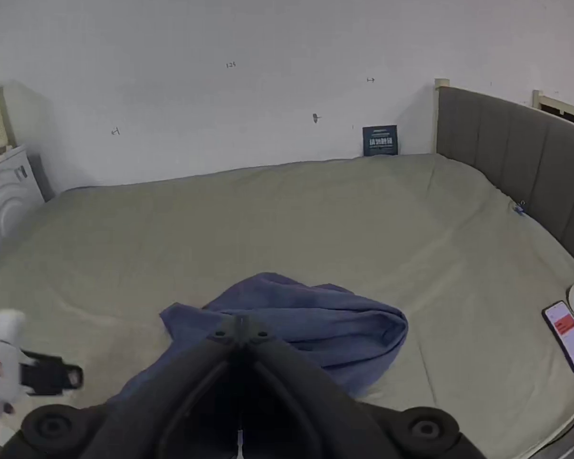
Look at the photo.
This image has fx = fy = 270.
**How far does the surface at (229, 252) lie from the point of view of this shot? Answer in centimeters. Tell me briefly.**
65.3 cm, roughly.

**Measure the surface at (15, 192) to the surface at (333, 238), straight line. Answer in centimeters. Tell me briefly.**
approx 155.0 cm

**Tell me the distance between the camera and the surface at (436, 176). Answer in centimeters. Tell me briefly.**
Close to 87.7 cm.

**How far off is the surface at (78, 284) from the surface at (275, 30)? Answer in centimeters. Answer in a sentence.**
I'd say 116.3 cm.

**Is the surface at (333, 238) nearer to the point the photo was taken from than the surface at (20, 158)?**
yep

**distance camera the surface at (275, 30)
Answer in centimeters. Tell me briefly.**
91.8 cm.

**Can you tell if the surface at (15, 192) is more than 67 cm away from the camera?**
yep

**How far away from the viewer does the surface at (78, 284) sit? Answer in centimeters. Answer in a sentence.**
The surface at (78, 284) sits about 54.2 cm away.

